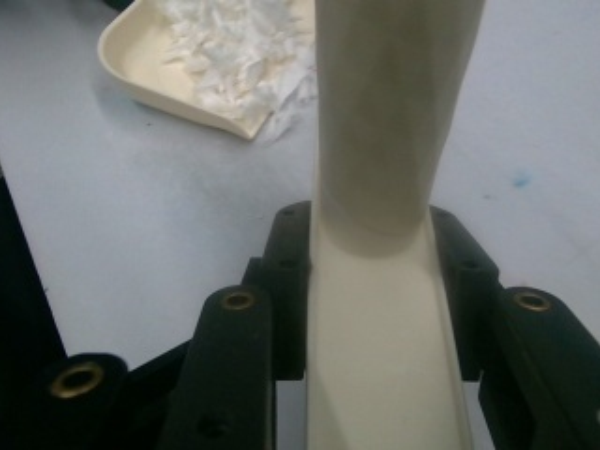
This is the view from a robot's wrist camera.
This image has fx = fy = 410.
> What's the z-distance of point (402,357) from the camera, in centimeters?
Roughly 7.2 centimeters.
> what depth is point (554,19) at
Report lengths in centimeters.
Roughly 27.4 centimeters.
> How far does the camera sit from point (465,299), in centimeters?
Roughly 7.7 centimeters.
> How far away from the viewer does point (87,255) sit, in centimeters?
Roughly 20.1 centimeters.
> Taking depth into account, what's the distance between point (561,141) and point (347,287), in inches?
Roughly 8.1 inches.
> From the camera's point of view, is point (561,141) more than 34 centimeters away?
No.
